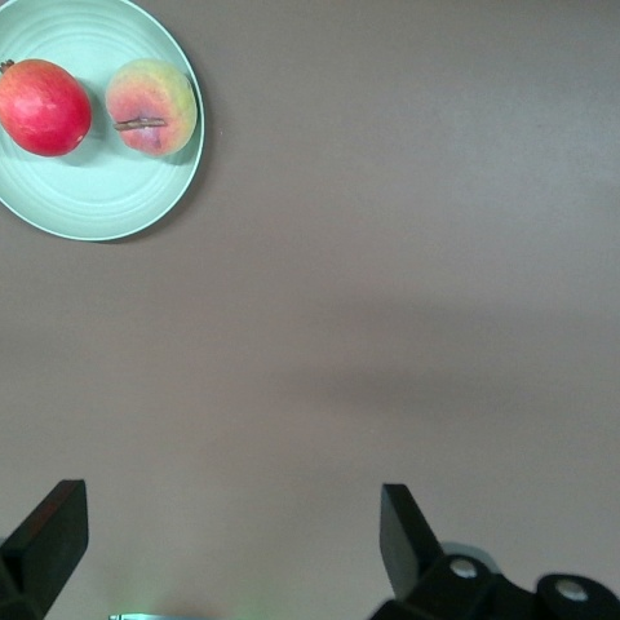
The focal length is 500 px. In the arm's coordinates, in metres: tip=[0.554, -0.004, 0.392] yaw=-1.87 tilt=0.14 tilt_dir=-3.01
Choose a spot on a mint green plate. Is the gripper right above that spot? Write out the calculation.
Mint green plate: at (101, 193)
Where the gripper would land: (237, 284)
Error right in the image ≈ -0.133 m
Error up in the image ≈ 0.095 m
Image right, in the arm's axes = (cos(yaw), sin(yaw)) = (cos(-1.87), sin(-1.87)) = (-0.295, -0.956)
Image up, in the arm's axes = (-sin(yaw), cos(yaw)) = (0.956, -0.295)
Move = error right * image right + error up * image up = -0.133 * (-0.295, -0.956) + 0.095 * (0.956, -0.295) = (0.130, 0.099) m
Target = tip + move = (0.554, -0.004) + (0.130, 0.099) = (0.684, 0.095) m
Length of the move = sqrt(0.130^2 + 0.099^2) = 0.163 m
Lined up (within 0.02 m)? 0.163 >= 0.02, so no
